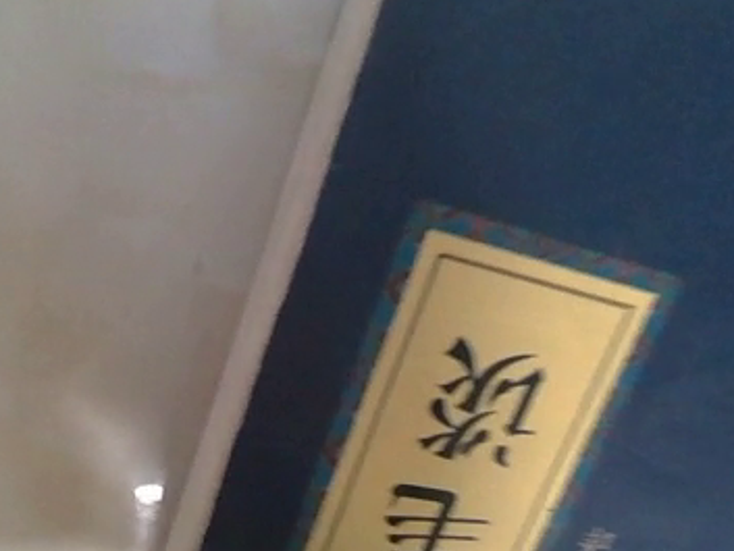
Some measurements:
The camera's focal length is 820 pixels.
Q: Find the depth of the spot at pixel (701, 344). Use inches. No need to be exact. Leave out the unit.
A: 4
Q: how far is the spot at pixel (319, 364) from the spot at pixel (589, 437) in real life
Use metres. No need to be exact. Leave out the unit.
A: 0.04
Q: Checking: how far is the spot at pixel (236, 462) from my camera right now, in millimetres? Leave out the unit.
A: 100
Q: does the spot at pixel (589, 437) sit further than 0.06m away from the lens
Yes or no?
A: yes
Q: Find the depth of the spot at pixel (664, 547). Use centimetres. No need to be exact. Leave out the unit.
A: 12
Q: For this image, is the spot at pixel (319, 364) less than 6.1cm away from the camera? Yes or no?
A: no
